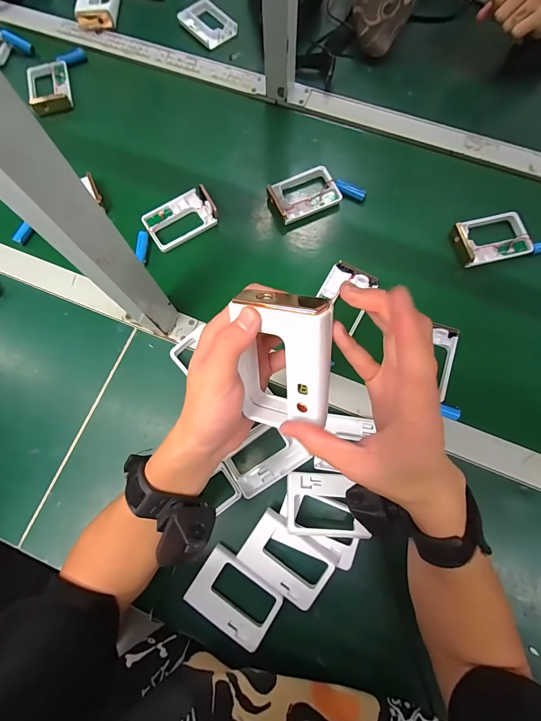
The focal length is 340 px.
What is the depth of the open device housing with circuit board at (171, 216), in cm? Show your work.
Opposite edges: (150, 237), (213, 202)
True span ≈ 10.6 cm
Span in the image = √((213 − 150)² + (237 − 202)²) = 72 px
Distance = focal length × true span ÷ span in the image = 340 × 10.6 ÷ 72 = 50.1 cm
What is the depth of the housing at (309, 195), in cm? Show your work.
Opposite edges: (274, 207), (334, 182)
True span ≈ 9.8 cm
Span in the image = √((334 − 274)² + (207 − 182)²) = 65 px
Distance = focal length × true span ÷ span in the image = 340 × 9.8 ÷ 65 = 51.3 cm
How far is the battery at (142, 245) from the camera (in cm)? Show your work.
Opposite edges: (144, 230), (140, 262)
True span ≈ 4.6 cm
Span in the image = √((144 − 140)² + (262 − 230)²) = 32 px
Distance = focal length × true span ÷ span in the image = 340 × 4.6 ÷ 32 = 48.9 cm
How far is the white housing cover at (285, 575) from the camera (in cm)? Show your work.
Opposite edges: (252, 531), (323, 587)
True span ≈ 9.9 cm
Span in the image = √((323 − 252)² + (587 − 531)²) = 90 px
Distance = focal length × true span ÷ span in the image = 340 × 9.9 ÷ 90 = 37.4 cm
